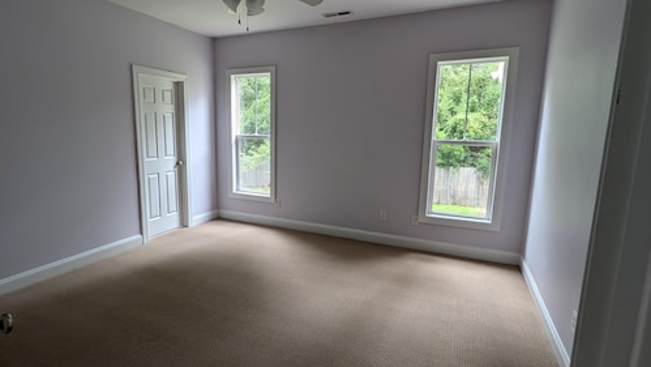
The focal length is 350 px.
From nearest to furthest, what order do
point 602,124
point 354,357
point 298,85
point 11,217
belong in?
point 602,124 → point 354,357 → point 11,217 → point 298,85

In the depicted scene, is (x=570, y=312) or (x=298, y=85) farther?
(x=298, y=85)

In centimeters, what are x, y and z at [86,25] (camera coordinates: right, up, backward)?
(-230, 152, -318)

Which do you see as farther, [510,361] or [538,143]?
[538,143]

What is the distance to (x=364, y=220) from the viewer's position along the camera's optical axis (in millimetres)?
4461

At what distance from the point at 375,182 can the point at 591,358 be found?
3.78 m

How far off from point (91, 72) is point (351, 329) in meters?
3.35

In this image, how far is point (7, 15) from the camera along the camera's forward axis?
2574 mm

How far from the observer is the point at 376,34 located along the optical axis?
408 centimetres

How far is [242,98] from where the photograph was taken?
4.99m

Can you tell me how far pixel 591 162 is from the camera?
206 cm

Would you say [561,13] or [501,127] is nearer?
[561,13]

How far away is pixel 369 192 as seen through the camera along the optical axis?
4.37m

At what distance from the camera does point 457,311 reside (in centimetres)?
292

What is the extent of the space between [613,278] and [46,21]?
13.1ft

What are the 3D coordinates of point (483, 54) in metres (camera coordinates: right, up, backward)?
(1.55, 1.29, -3.70)

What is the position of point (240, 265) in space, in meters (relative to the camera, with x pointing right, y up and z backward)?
(-0.88, -0.84, -3.56)

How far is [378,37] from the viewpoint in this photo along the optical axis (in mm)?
4072

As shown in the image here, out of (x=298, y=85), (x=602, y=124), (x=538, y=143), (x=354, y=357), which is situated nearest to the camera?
(x=602, y=124)

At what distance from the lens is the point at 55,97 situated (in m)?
2.97

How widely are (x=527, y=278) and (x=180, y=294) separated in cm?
312

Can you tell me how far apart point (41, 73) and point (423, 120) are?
3.74m

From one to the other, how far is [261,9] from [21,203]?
2.58 meters
